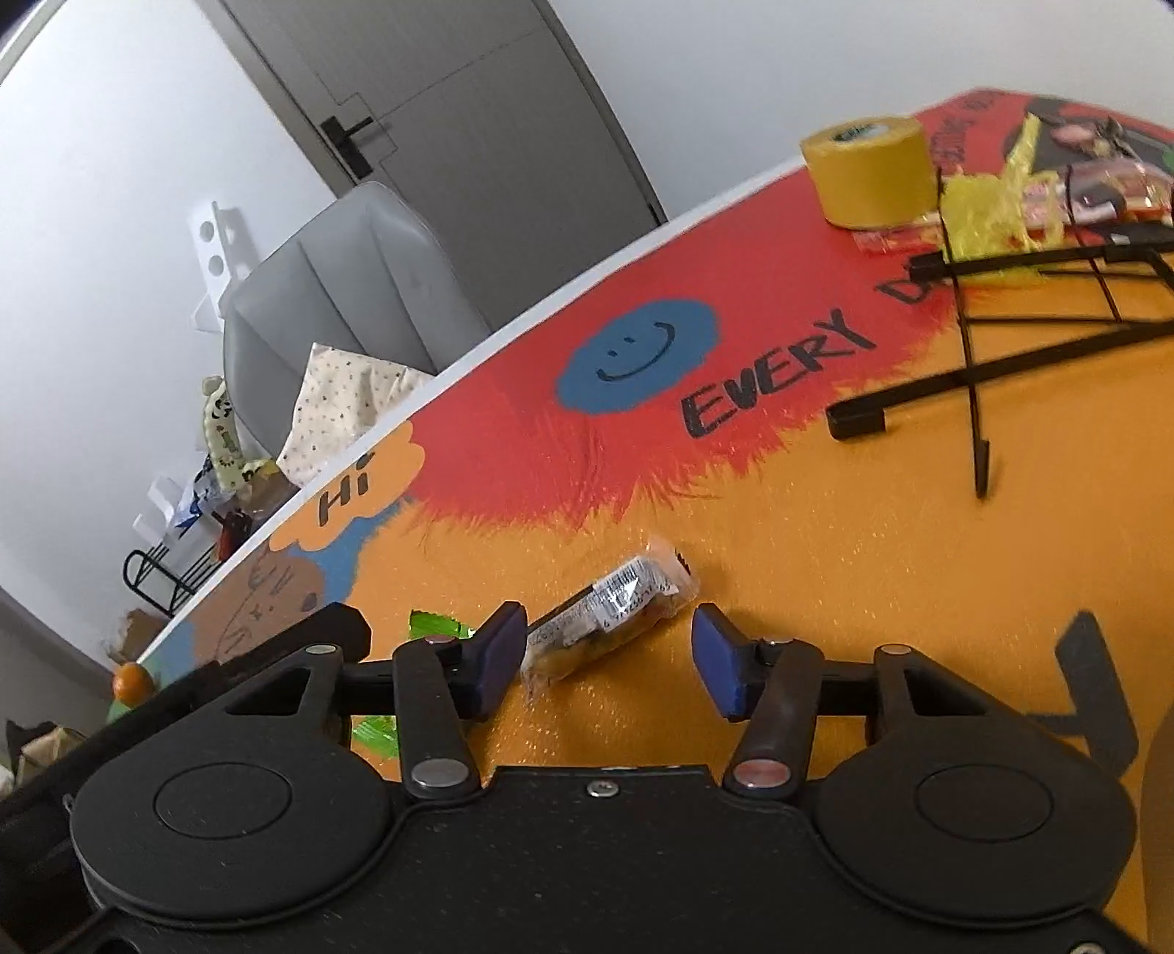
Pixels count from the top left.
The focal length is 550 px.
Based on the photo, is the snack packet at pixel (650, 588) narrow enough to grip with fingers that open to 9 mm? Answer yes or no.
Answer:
no
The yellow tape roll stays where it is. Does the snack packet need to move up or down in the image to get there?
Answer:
up
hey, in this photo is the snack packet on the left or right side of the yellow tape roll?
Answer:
left
